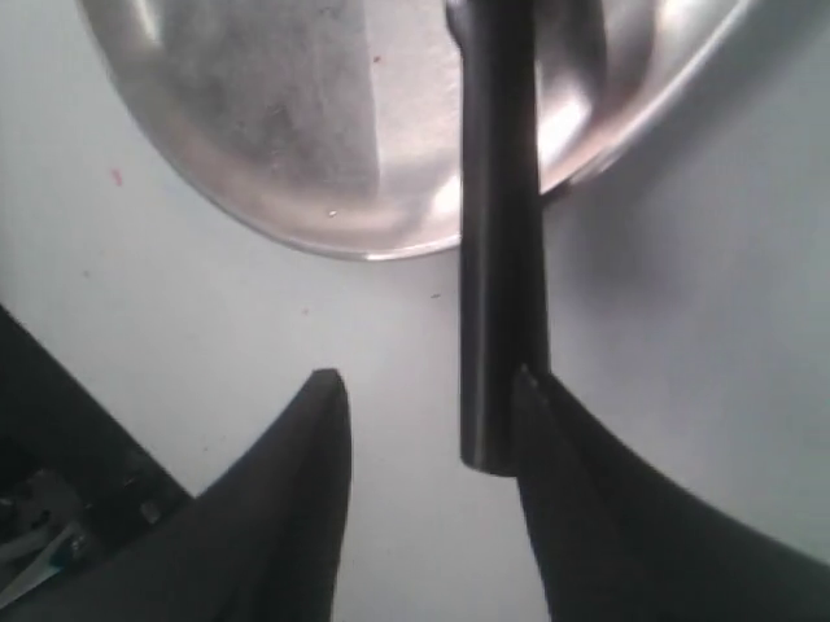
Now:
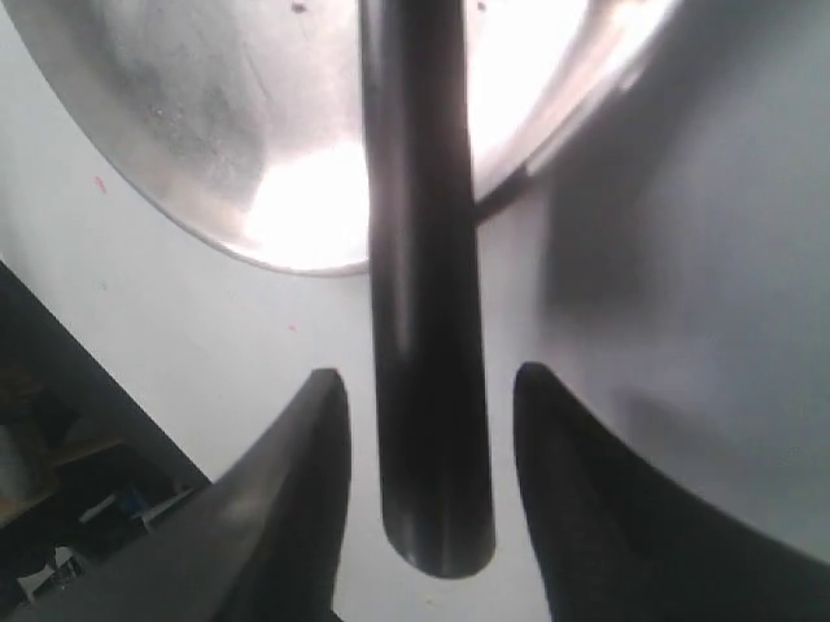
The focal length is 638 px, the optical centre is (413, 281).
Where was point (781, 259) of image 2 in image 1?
[704, 280]
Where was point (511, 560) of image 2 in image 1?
[481, 504]
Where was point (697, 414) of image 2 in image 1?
[640, 380]
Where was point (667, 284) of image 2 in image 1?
[630, 292]
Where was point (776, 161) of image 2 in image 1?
[706, 220]
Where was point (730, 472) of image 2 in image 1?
[658, 421]
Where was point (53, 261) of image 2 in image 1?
[33, 244]
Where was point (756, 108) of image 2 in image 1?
[698, 187]
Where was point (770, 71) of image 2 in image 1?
[708, 167]
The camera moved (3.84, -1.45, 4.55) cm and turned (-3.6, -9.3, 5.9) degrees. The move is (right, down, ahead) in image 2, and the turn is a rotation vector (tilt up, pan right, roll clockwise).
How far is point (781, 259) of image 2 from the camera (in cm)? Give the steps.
Match in image 1: (704, 280)
Lens distortion: small
With the camera's turn undone = (704, 280) rotated by (3.6, 9.3, -5.9) degrees = (838, 199)
Shift in y = 199 − 259 = -60 px
Pixels from centre = 199 − 281 = -82 px
Depth = (focal length × move down − pixels from centre × move ahead) / shift = (638 × (-1.45) − (-82) × 4.55) / (-60) = (-925.1 − (-373.1)) / (-60) = -552 / (-60) = 9.2 cm
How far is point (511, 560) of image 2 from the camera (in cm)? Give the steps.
Match in image 1: (481, 504)
Lens distortion: small
With the camera's turn undone = (481, 504) rotated by (3.6, 9.3, -5.9) degrees = (607, 453)
Shift in y = 453 − 560 = -107 px
Pixels from centre = 453 − 281 = 172 px
Depth = (focal length × move down − pixels from centre × move ahead) / shift = (638 × (-1.45) − 172 × 4.55) / (-107) = (-925.1 − 782.6) / (-107) = -1707.7 / (-107) = 16.0 cm
